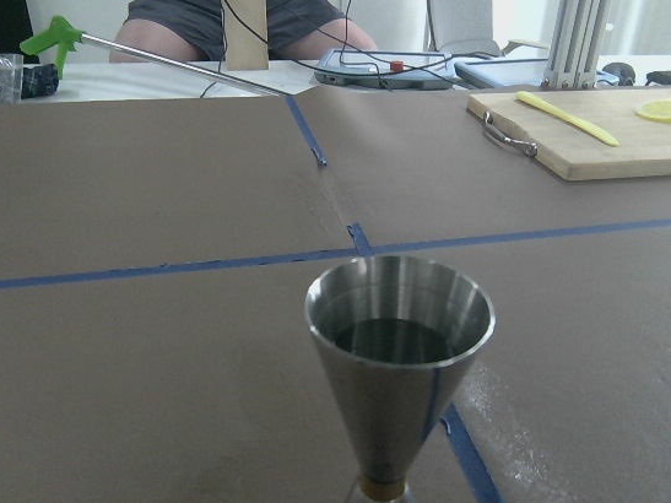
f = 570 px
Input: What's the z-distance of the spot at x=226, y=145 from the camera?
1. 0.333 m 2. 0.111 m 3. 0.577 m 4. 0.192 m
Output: 3.
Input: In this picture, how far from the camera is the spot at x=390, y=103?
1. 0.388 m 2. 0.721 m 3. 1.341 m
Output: 2.
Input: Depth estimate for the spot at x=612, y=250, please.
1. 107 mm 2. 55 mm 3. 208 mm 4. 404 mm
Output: 4.
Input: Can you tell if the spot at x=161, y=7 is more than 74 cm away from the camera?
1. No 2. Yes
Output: 2.
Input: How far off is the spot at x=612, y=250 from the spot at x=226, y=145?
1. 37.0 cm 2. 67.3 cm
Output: 1.
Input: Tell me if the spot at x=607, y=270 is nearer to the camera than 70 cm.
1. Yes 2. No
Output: 1.
